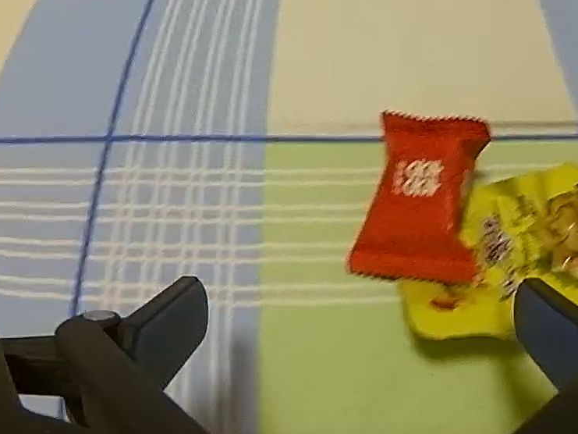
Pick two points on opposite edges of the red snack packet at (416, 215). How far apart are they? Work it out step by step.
Real size ≈ 6.4 cm
Edges: (410, 278), (427, 118)
Size in pixels = sqrt((427 - 410)^2 + (278 - 118)^2) = 161 px
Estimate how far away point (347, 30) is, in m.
0.294
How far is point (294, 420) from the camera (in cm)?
18.2
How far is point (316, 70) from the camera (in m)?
0.276
